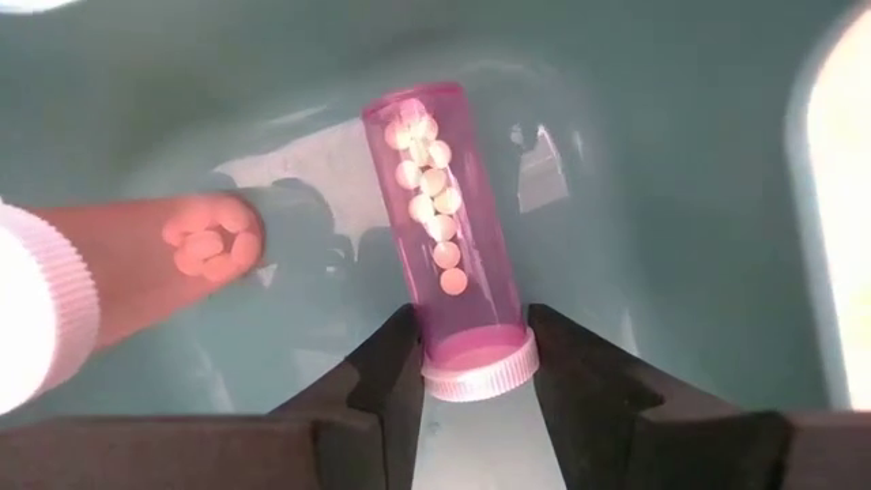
[request] In the picture, is the white cap seen at (49, 304) further left or further right than the pink bottle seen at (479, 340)?
[reply] left
[request] The white cap seen at (49, 304) is fixed. To meet it, should the pink bottle go farther from the camera or closer to the camera? Reply with one of those two words.
[reply] closer
